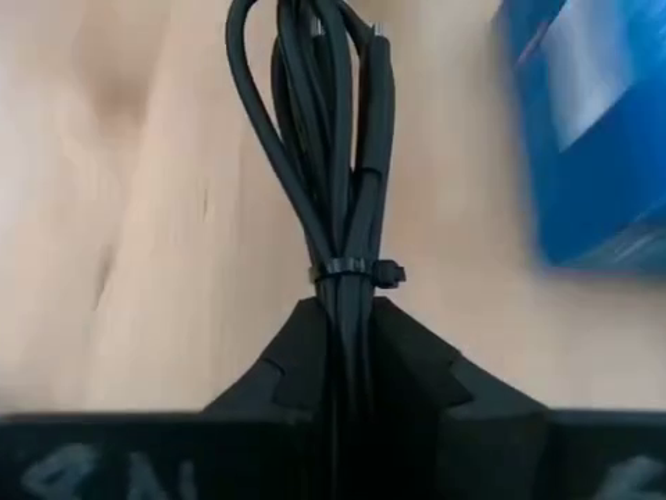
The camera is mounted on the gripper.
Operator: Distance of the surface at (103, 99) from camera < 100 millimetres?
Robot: no
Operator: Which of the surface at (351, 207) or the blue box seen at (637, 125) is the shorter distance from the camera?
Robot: the surface at (351, 207)
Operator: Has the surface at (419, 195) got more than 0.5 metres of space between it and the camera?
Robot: no
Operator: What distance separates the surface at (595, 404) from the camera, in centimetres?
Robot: 18.3 centimetres
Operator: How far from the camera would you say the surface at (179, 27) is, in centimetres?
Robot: 23.4 centimetres
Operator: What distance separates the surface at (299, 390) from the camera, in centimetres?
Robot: 6.4 centimetres
